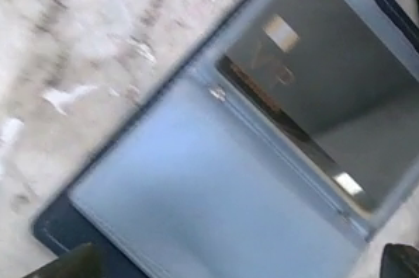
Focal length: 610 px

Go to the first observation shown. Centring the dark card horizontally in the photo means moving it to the left.
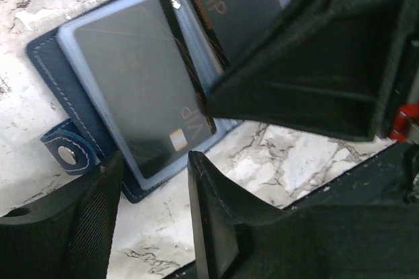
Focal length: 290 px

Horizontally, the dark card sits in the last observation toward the left.
